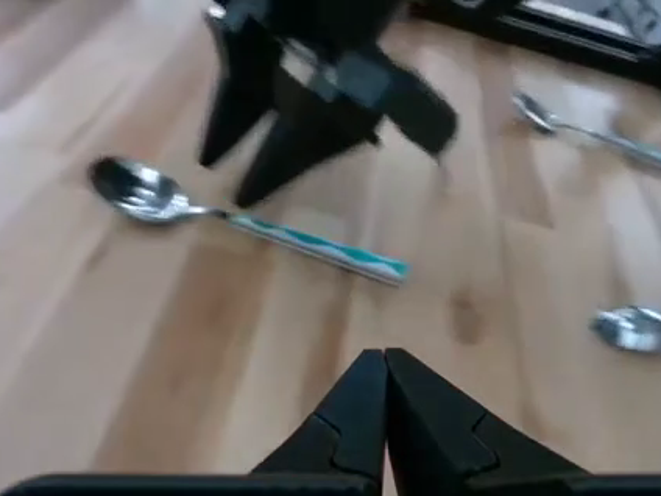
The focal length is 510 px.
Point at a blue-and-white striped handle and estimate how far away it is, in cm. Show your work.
Location: (357, 259)
Opposite edges: (226, 218), (406, 276)
Apparent size = √((406 − 226)² + (276 − 218)²) = 189 px
True size ≈ 10.5 cm
Distance = focal length × true size / apparent size = 510 × 10.5 / 189 = 28.3 cm
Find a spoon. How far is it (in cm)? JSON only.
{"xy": [142, 192], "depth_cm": 26.6}
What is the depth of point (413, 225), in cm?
31.7
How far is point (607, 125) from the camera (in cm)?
47.3
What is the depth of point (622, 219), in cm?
37.5
